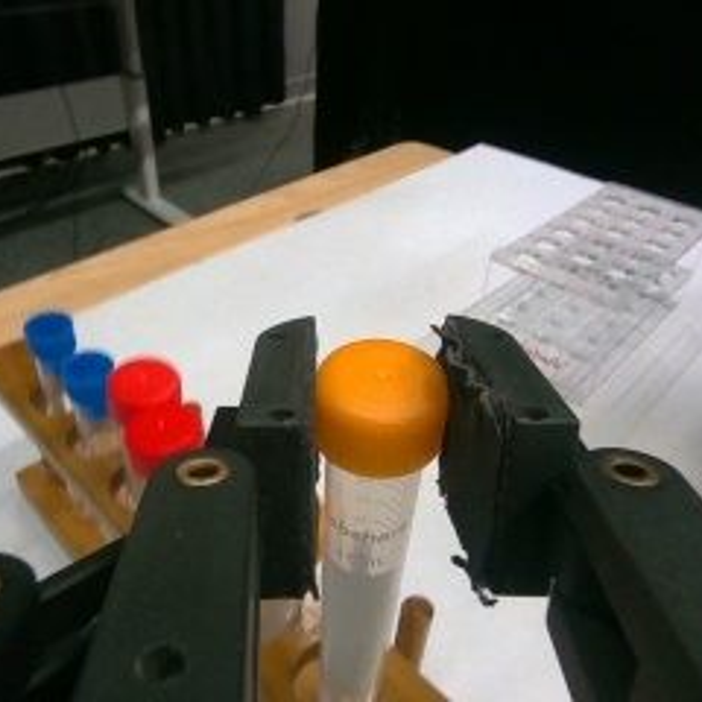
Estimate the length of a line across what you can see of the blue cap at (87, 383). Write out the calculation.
Actual size ≈ 2.0 cm
Opposite edges: (87, 352), (87, 413)
Apparent size = 413 - 352 = 61 px
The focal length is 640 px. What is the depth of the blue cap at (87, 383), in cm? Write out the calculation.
Distance = focal length × actual size / apparent size = 640 × 2.0 / 61 = 21.0 cm
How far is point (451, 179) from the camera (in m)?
0.642
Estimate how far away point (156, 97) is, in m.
2.310
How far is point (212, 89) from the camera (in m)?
2.460
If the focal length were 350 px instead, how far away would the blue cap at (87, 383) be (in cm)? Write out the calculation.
Distance = focal length × actual size / apparent size = 350 × 2.0 / 61 = 11.5 cm
